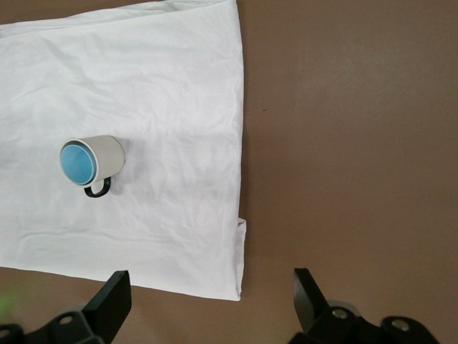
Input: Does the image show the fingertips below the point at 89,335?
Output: no
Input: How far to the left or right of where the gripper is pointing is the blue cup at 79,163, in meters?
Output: left 0.265 meters
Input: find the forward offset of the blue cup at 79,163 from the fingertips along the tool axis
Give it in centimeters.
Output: approx. 35.2 centimeters
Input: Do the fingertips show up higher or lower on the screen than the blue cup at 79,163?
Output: lower
